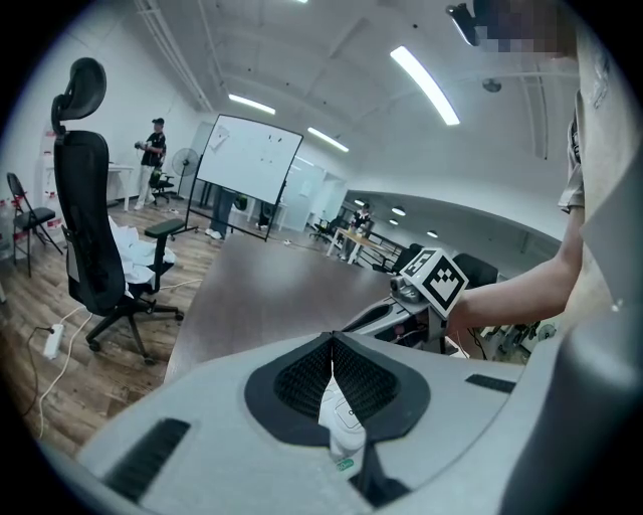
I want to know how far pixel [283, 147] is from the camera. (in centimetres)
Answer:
149.9 centimetres
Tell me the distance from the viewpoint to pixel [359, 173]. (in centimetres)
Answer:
495.8 centimetres
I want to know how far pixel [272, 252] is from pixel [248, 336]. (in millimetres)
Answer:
395 millimetres
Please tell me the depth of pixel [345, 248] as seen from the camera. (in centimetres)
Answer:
394.0 centimetres
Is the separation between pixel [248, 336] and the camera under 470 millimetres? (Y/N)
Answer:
Y
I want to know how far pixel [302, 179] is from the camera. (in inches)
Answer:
180.9 inches
